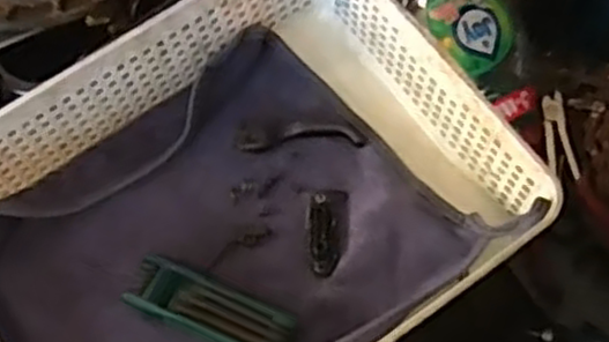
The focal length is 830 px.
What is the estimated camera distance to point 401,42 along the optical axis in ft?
1.721

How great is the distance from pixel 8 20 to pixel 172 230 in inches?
6.78

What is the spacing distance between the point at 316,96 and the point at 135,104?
126 millimetres

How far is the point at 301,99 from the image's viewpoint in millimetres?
589

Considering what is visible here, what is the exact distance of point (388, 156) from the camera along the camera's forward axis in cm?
54.6

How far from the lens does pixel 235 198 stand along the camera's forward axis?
0.558 metres

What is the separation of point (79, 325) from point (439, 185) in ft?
0.827

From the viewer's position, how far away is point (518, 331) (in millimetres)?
531

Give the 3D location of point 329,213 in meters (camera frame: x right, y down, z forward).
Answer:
(0.017, 0.028, 0.542)

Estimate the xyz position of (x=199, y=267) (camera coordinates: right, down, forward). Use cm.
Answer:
(-6.7, 6.2, 53.0)

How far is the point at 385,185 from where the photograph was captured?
526mm

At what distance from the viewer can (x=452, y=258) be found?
1.641 feet

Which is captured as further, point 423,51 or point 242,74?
point 242,74

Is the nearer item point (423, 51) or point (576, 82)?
point (423, 51)

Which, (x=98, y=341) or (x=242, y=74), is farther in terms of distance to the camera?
(x=242, y=74)

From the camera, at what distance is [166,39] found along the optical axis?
0.536 meters

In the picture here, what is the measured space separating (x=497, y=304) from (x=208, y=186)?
20.7 centimetres

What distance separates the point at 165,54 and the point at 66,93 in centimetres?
6.9

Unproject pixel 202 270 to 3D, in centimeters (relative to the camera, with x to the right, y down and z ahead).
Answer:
(-6.5, 6.4, 53.0)

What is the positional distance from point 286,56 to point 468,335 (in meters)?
0.231

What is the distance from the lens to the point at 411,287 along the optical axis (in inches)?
19.91
